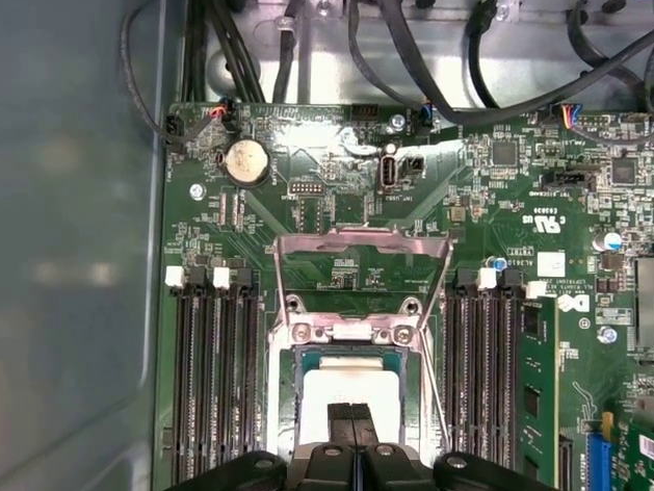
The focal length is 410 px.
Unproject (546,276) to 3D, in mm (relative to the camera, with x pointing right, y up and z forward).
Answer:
(104, -14, 194)

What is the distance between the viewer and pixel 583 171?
0.644ft

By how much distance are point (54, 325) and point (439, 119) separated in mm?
177

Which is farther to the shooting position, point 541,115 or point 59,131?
point 541,115

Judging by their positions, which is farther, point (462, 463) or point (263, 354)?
point (263, 354)

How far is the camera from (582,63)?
0.21 meters

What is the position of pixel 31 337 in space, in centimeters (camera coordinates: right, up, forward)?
(-8.3, -2.6, 11.4)

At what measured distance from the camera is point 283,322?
189mm

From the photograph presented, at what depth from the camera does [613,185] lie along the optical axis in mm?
197

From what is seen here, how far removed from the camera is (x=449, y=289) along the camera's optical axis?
0.629 ft

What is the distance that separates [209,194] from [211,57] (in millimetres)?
77

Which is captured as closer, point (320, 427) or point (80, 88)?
point (80, 88)

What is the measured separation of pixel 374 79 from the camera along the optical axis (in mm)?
152

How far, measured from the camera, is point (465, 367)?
0.19 m

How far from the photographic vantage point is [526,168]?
7.78 inches

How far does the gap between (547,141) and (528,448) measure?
5.54 inches

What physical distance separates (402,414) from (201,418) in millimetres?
92
